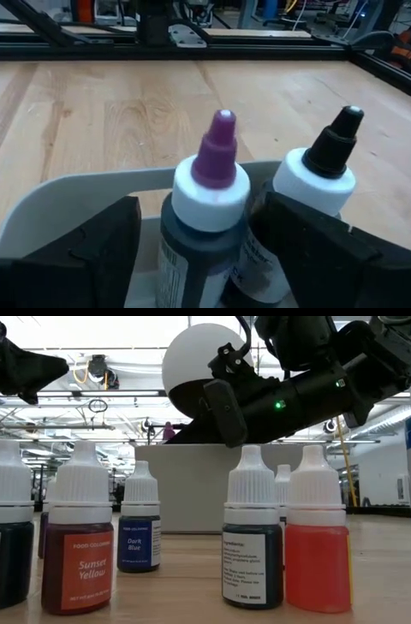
the purple-tipped bottle @ (206, 217) distance (gripper tips)	0.8 inches
